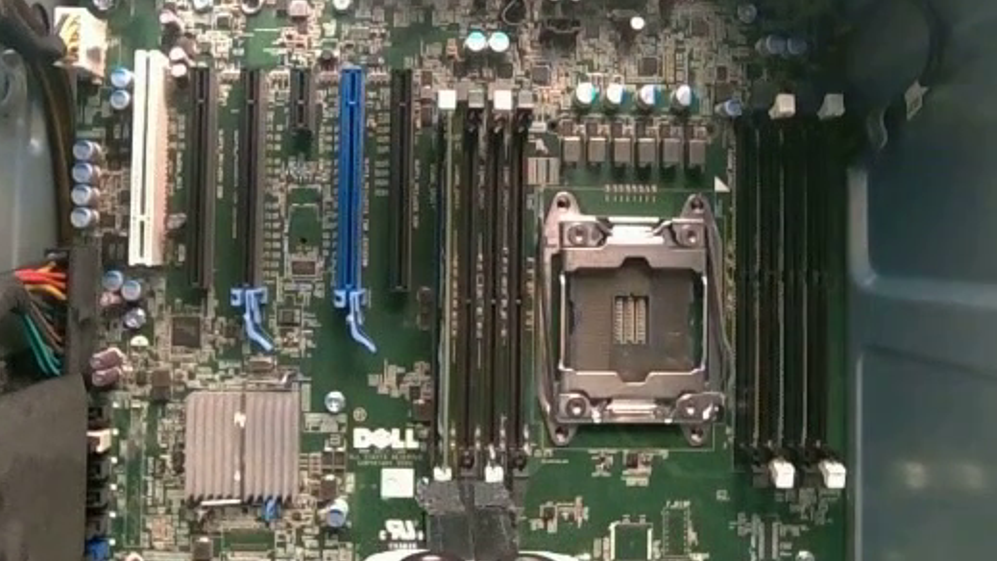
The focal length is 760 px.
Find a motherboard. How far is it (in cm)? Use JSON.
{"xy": [458, 227], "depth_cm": 31.4}
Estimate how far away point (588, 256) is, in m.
0.307
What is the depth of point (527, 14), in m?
0.320
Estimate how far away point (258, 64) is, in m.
0.317
